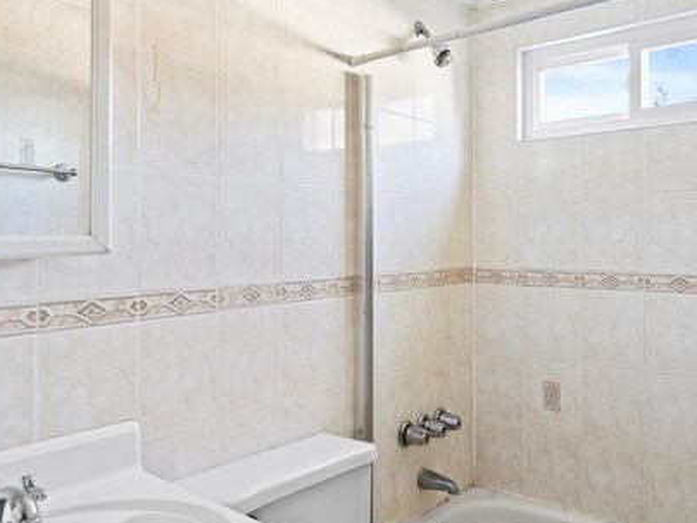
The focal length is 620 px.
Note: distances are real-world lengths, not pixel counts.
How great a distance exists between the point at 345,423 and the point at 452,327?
694 millimetres

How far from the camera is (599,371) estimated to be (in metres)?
2.24

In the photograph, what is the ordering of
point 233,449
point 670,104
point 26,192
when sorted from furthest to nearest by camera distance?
point 670,104
point 233,449
point 26,192

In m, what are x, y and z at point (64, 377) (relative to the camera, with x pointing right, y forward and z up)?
(-0.56, 1.23, -0.23)

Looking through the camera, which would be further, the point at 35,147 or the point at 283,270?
the point at 283,270

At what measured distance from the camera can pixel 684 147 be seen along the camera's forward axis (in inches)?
80.4

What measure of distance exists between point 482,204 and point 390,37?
0.79 m

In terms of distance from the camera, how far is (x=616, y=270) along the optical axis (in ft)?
7.19

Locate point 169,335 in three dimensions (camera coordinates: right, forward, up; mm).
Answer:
(-405, 1417, -167)

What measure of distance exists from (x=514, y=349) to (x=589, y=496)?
563 millimetres

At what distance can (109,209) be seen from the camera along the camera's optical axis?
3.91 ft

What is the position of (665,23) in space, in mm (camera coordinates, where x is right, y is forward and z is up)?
(1099, 2133, 828)

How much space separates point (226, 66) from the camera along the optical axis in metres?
1.52

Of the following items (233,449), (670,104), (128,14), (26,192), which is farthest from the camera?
(670,104)

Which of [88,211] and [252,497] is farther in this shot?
[252,497]

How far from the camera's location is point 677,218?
207 cm

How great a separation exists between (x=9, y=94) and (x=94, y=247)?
1.01ft

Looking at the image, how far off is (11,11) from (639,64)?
2.00 meters

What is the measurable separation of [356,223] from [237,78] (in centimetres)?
59

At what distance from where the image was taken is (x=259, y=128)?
1608 mm

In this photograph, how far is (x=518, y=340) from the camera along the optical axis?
2.42 metres

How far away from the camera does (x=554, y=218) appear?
7.64ft
